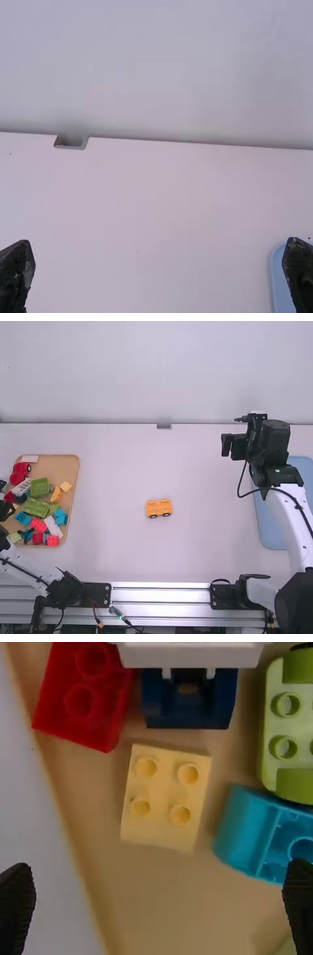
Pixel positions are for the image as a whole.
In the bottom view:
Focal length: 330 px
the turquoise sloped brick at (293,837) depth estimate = 0.122 meters.
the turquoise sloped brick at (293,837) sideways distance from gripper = Right by 0.050 meters.
